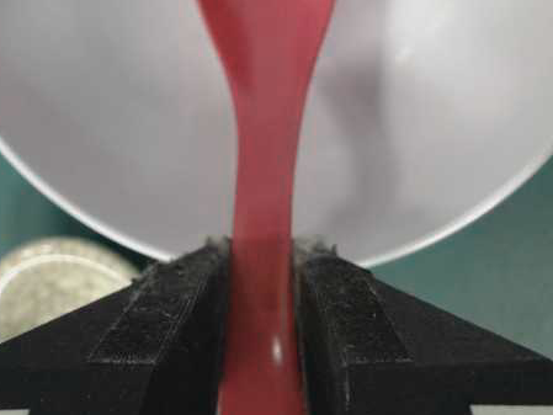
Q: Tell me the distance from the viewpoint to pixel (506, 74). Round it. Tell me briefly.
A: 0.18 m from the camera.
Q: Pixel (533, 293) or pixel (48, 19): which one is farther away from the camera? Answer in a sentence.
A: My answer is pixel (533, 293).
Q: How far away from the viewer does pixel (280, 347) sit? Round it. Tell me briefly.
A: Approximately 0.14 m.
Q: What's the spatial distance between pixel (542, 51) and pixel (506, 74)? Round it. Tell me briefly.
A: Estimated: 0.01 m.
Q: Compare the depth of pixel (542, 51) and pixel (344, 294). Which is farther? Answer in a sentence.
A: Pixel (542, 51) lies farther out.
